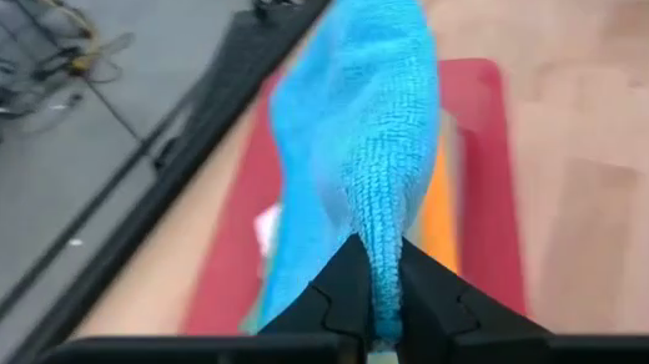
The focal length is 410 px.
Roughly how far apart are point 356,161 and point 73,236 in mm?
1860

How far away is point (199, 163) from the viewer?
0.393 m

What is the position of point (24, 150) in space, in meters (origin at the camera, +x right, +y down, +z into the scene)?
(-1.488, -0.158, 2.044)

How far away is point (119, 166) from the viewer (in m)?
1.817

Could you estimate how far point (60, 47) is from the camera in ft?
8.346

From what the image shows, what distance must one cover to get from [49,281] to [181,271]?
1.574 metres

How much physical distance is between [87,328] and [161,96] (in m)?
1.910

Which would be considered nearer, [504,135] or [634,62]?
[504,135]

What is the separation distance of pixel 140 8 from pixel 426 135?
3012mm

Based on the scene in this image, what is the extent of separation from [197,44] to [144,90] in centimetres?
39.4

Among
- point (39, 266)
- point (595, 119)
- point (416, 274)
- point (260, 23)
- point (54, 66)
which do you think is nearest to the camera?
point (416, 274)

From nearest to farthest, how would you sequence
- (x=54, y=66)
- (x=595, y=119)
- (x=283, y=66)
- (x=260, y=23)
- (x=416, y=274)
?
(x=416, y=274) < (x=595, y=119) < (x=283, y=66) < (x=260, y=23) < (x=54, y=66)

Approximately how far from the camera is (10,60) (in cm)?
259.3

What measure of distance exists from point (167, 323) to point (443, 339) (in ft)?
0.962

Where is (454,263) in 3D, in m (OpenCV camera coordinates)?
(0.072, 0.045, 0.220)

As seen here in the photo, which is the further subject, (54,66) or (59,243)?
(54,66)

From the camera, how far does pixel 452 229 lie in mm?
230

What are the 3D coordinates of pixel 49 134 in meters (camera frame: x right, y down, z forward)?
(-1.388, -0.242, 2.077)

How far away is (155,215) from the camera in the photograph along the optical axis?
0.362 meters

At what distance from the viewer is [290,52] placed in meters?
0.462

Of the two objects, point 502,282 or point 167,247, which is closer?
point 502,282

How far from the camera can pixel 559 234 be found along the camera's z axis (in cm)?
27.7

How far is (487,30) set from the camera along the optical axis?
41.7cm
